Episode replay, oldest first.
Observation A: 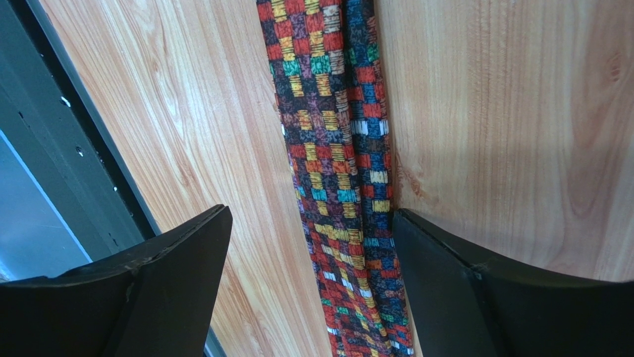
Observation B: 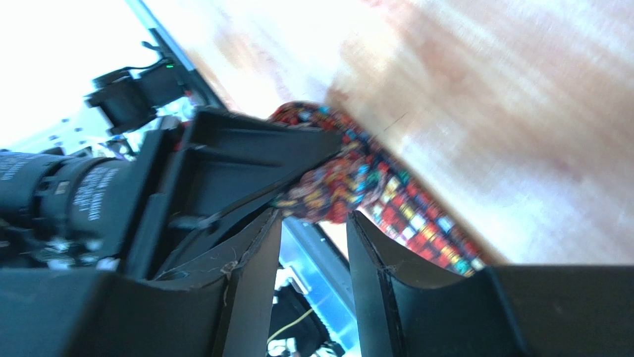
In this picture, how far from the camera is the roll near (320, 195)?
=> 16.7 centimeters.
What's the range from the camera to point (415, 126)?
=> 13.6 centimeters.
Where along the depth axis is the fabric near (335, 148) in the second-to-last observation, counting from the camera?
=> 13.5 centimeters.
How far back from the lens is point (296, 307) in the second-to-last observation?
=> 23.1 centimeters.
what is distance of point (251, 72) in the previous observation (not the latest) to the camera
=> 14.9 centimeters.
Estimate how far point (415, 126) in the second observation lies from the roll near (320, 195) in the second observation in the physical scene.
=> 5.9 centimeters.
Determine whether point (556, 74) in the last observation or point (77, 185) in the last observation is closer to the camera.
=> Point (556, 74) in the last observation.
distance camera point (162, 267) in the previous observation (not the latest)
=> 8.5 centimeters.
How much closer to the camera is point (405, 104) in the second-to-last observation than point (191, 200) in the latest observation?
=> 4.0 centimeters.
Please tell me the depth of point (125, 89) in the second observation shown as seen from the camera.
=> 47.1 centimeters.
